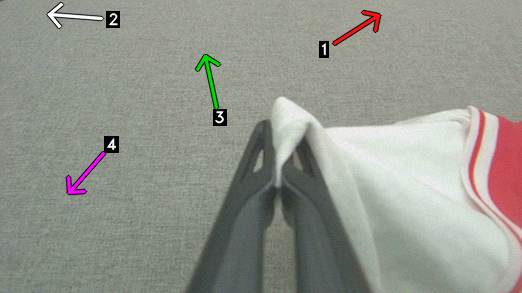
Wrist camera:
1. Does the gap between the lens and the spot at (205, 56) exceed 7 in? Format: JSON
{"estimate": true}
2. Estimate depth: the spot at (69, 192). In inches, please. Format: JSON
{"estimate_in": 7.6}
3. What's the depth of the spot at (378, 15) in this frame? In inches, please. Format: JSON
{"estimate_in": 12.3}
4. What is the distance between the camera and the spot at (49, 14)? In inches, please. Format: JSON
{"estimate_in": 12.7}
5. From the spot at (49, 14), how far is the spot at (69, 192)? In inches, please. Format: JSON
{"estimate_in": 9.3}
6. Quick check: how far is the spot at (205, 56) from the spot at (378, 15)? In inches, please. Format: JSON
{"estimate_in": 7.2}
